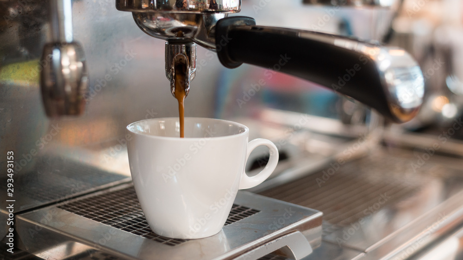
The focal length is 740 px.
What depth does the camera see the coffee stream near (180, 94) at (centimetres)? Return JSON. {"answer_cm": 47}
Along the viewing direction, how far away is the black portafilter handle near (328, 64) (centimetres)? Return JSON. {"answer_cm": 41}
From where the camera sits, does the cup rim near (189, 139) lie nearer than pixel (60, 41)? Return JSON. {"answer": true}
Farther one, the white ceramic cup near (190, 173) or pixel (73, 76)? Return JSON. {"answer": "pixel (73, 76)"}
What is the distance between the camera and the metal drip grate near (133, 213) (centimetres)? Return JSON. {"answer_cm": 50}
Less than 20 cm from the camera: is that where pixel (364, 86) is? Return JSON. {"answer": false}
